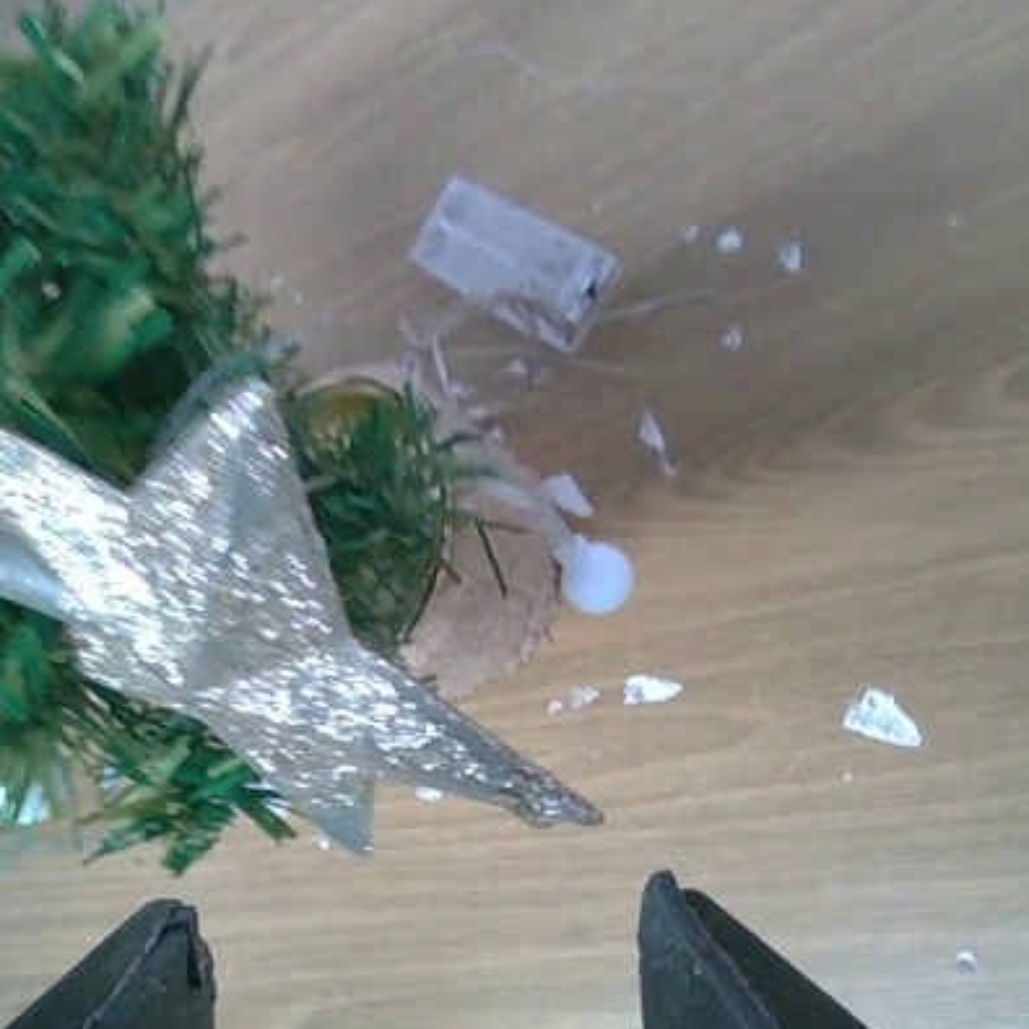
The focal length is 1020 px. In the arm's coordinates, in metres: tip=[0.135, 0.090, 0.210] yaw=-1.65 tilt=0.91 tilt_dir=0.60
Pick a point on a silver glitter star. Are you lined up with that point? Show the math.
Silver glitter star: pixel (203, 611)
Going straight down, the gripper lands at: (940, 859)
Error right in the picture ≈ -0.033 m
Error up in the picture ≈ 0.038 m
Picture right, in the arm's axes = (cos(yaw), sin(yaw)) = (cos(-1.65), sin(-1.65)) = (-0.079, -0.997)
Picture up, in the arm's axes = (-sin(yaw), cos(yaw)) = (0.997, -0.079)
Move = error right × picture right + error up × picture up = -0.033 × (-0.079, -0.997) + 0.038 × (0.997, -0.079) = (0.040, 0.030) m
Target = tip + move = (0.135, 0.090) + (0.040, 0.030) = (0.175, 0.120) m
Distance to move = √(0.040² + 0.030²) = 0.050 m
Lined up (within 0.02 m)? 0.050 ≥ 0.02, so no
